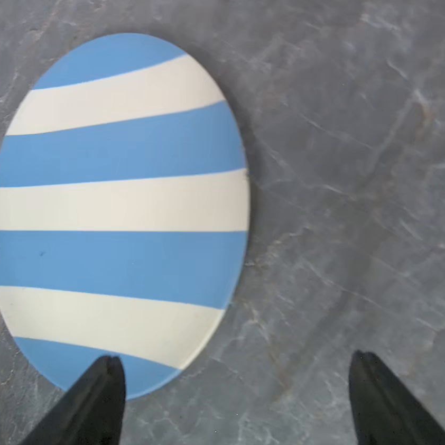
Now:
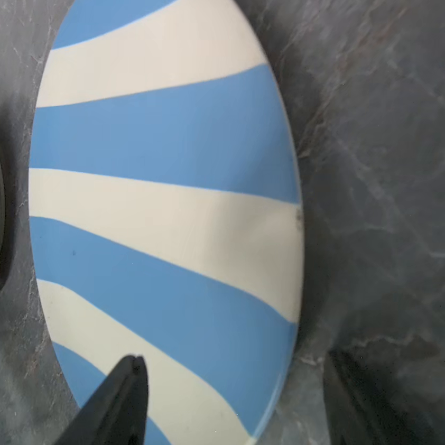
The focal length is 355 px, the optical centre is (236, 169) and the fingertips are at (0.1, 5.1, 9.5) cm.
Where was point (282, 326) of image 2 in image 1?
[237, 239]
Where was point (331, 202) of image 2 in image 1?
[258, 171]
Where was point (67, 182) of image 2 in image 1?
[36, 195]
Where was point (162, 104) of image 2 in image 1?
[147, 126]
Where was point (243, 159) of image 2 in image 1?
[209, 152]
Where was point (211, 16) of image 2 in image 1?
[185, 74]
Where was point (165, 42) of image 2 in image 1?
[151, 88]
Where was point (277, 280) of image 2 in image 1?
[233, 215]
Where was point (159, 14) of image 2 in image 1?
[144, 71]
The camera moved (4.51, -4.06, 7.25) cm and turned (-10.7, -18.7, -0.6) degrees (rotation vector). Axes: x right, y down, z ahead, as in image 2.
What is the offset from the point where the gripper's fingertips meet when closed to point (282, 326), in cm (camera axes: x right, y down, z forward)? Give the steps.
Same point in image 1: (237, 239)
Lens distortion: small
With the camera's turn undone = (237, 239) rotated by (10.7, 18.7, 0.6) degrees = (356, 174)
Disparity in y = 174 - 326 = -152 px
Pixels from centre = 174 - 169 = 5 px
Depth = (focal length * move down - pixels from centre * move ahead) / disparity = (355 * (-4.06) - 5 * 7.25) / (-152) = (-1441.3 - 36.25) / (-152) = -1477.55 / (-152) = 9.7 cm
Right of the camera ~ 1.3 cm
Down from the camera ~ 4.0 cm
From the fingertips = (right, down, depth) - fingertips = (1.3, 4.0, 9.7) - (0.1, 5.1, 9.5) = (1.2, -1.1, 0.2) cm
Would closing now pinch that exact spot? maybe
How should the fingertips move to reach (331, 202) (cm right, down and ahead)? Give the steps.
Same point in image 1: (258, 171)
Lens distortion: small
With the camera's turn undone = (258, 171) rotated by (10.7, 18.7, 0.6) degrees = (383, 102)
Disparity in y = 102 - 202 = -100 px
Pixels from centre = 102 - 169 = -67 px
Depth = (focal length * move down - pixels from centre * move ahead) / disparity = (355 * (-4.06) - (-67) * 7.25) / (-100) = (-1441.3 - (-485.75)) / (-100) = -955.55 / (-100) = 9.6 cm
Right of the camera = (x - centre x) * depth / focal length = (331 - 236) * 9.6 / 355 = 2.6 cm
Down from the camera = (y - centre y) * depth / focal length = (202 - 169) * 9.6 / 355 = 0.9 cm
From the fingertips = (right, down, depth) - fingertips = (2.6, 0.9, 9.6) - (0.1, 5.1, 9.5) = (2.5, -4.2, 0.1) cm
Would closing now pinch that exact spot? no
